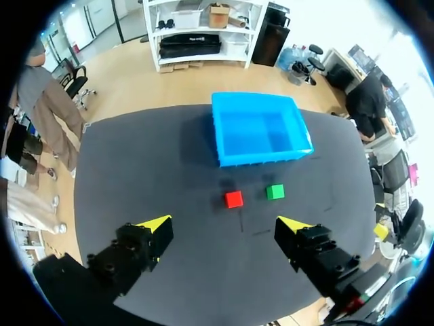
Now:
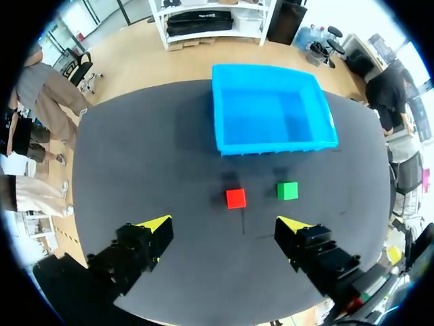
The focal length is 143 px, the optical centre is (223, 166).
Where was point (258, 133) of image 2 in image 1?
[248, 148]
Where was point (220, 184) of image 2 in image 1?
[219, 189]
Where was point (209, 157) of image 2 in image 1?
[209, 168]
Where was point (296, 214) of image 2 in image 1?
[287, 211]
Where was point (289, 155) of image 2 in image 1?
[274, 164]
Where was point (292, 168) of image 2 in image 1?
[278, 174]
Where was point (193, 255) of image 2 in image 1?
[199, 254]
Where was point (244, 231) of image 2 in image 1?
[242, 228]
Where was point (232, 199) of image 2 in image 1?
[231, 199]
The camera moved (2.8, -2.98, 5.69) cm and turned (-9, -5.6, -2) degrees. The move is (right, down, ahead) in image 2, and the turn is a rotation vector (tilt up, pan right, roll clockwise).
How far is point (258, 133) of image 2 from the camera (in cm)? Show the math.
In image 1: (248, 148)
Lens distortion: small
Without the rotation = (248, 148) rotated by (9, 5.6, 2) degrees = (265, 125)
Disparity in y = 125 - 133 = -8 px, too small to triangulate
Estimated depth ~ 26.8 cm
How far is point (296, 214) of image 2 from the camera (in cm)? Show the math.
In image 1: (287, 211)
Lens distortion: too large to triangulate
Estimated depth ~ 25.2 cm
